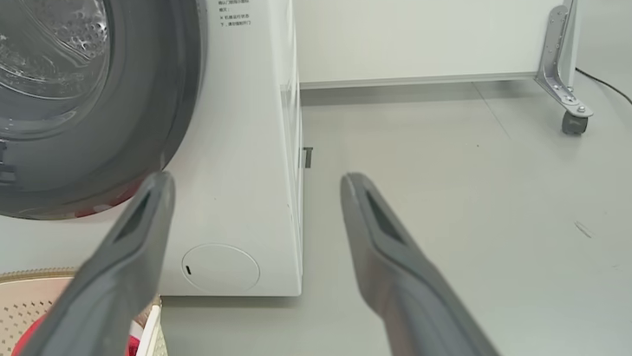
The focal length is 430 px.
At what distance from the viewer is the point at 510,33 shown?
3.400ft

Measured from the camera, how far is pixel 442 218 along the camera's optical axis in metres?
0.801

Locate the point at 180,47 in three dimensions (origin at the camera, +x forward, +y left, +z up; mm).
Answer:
(353, 117, 114)

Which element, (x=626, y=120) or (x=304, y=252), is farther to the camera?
(x=626, y=120)

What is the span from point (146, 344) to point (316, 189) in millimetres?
531

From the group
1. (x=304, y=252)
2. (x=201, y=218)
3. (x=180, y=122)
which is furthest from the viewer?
(x=304, y=252)

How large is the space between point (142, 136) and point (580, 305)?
0.623m

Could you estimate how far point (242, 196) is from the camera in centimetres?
51.0

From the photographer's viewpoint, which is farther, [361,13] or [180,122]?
[361,13]

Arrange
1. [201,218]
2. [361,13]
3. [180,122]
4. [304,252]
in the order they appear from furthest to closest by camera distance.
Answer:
1. [361,13]
2. [304,252]
3. [201,218]
4. [180,122]

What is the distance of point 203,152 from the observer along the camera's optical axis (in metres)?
0.470

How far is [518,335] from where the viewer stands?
600 millimetres

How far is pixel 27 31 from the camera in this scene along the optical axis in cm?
41.2

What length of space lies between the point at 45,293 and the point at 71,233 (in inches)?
3.42

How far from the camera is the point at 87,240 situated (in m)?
0.537

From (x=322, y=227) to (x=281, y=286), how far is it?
0.201 m

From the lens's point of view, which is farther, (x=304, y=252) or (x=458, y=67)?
(x=458, y=67)

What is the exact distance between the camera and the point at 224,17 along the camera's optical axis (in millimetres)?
387

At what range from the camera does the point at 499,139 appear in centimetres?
101.0

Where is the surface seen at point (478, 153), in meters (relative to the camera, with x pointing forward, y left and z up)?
(0.967, -0.338, 0.052)

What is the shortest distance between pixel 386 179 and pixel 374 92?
42.9 cm

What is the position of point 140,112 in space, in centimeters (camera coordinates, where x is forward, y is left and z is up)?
(38.9, 16.9, 6.4)

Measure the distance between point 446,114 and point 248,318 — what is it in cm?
74.9
